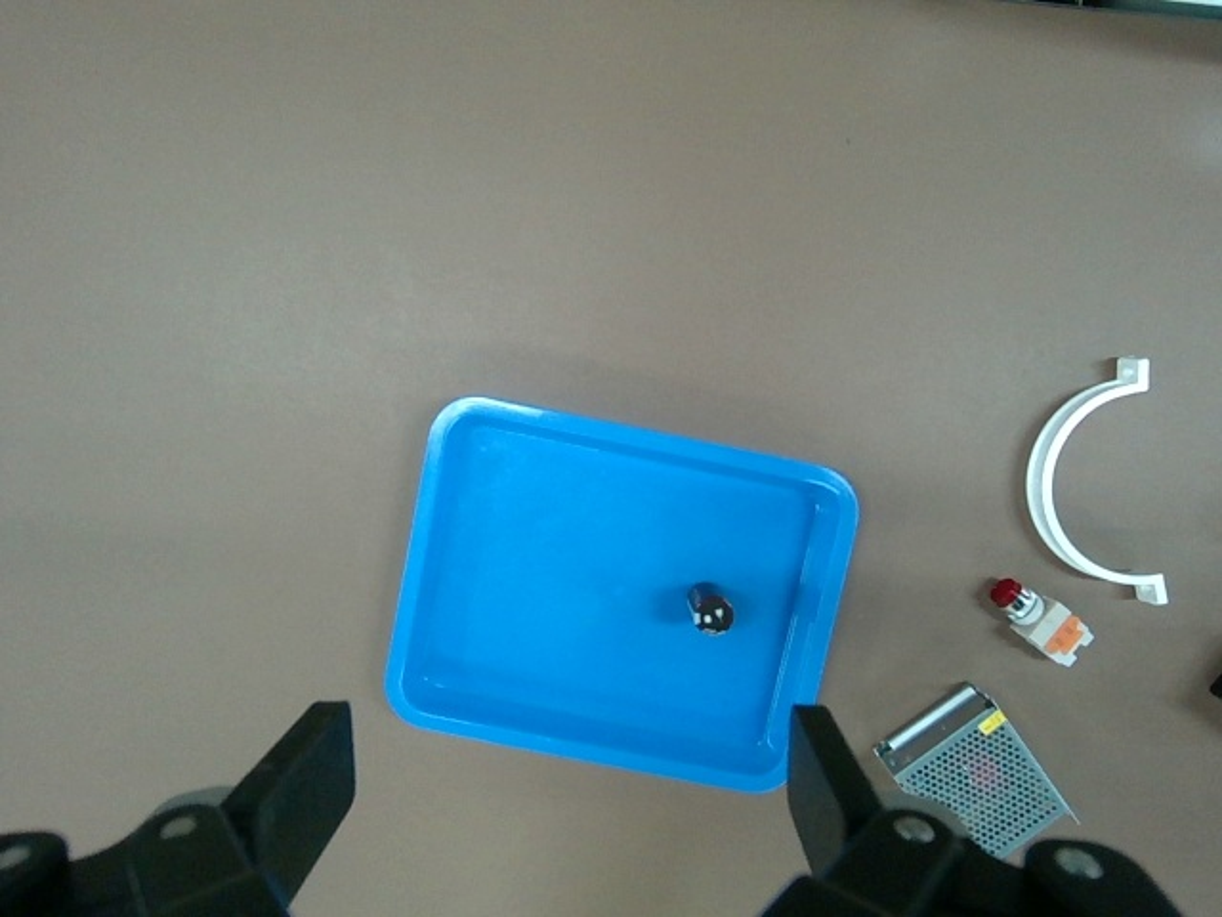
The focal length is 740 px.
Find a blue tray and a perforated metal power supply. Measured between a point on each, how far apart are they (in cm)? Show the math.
Blue tray: at (566, 530), depth ≈ 59.6 cm
Perforated metal power supply: at (961, 755), depth ≈ 58.1 cm
Difference across the image ≈ 36.0 cm
Depth difference = 59.6 − 58.1 = 1.5 cm
Straight-line distance = √(difference across the image² + depth difference²) = √(36.0² + 1.5²) = 36.0 cm
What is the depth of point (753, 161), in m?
0.578
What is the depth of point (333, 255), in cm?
57.6
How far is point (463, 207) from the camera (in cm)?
57.6
